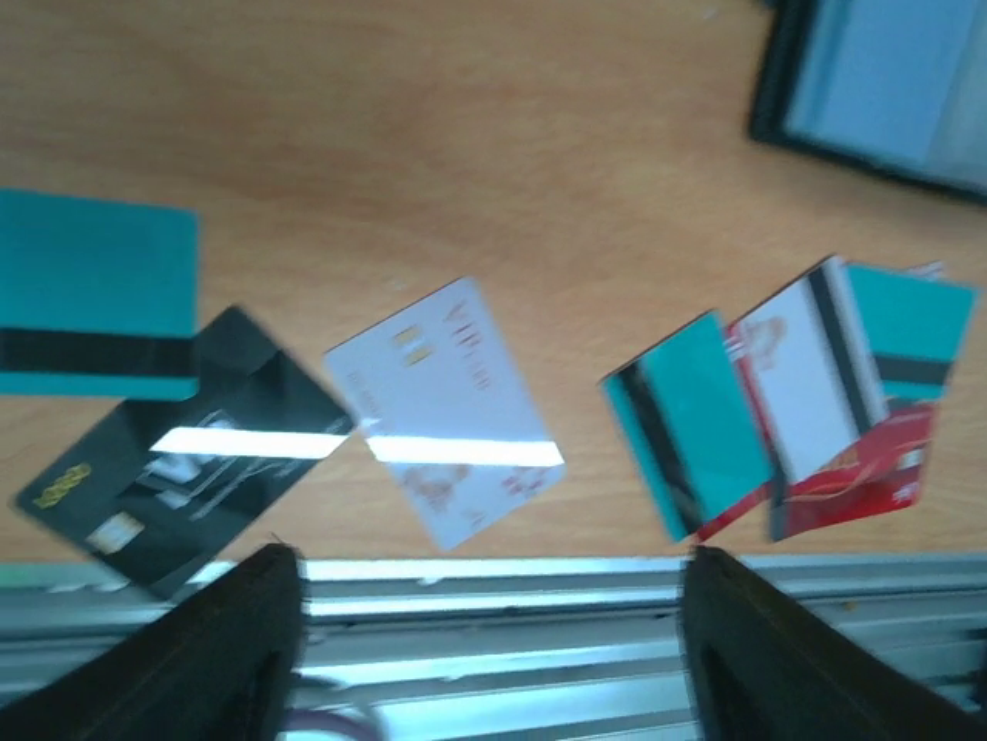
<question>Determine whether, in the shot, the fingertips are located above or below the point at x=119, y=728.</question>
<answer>above</answer>
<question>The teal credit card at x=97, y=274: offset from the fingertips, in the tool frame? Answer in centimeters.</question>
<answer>10.7 to the left, 2.4 up, 8.3 forward</answer>
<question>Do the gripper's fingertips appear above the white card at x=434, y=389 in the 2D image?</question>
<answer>no</answer>
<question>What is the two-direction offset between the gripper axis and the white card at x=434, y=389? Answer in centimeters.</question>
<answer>2.1 to the left, 2.3 down</answer>
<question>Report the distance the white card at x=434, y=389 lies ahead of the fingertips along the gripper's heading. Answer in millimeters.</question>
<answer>107</answer>
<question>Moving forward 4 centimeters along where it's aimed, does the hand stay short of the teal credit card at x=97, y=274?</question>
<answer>yes</answer>
